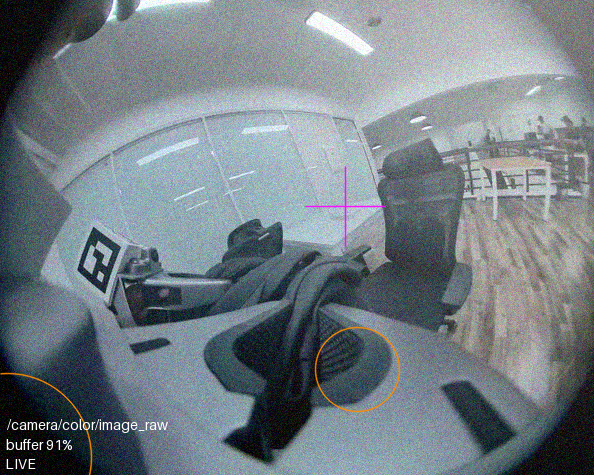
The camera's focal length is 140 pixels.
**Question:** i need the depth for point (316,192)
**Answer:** About 1.948 m.

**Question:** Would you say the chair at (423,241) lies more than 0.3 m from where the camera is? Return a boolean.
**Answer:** True

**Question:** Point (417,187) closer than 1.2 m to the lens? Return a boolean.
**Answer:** True

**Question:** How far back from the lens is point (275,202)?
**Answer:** About 1.607 m.

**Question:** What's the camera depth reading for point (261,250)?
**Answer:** About 0.865 m.

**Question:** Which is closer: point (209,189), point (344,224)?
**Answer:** Point (344,224).

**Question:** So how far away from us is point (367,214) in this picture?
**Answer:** About 1.023 m.

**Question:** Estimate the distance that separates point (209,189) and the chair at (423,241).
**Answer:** About 1.758 m.

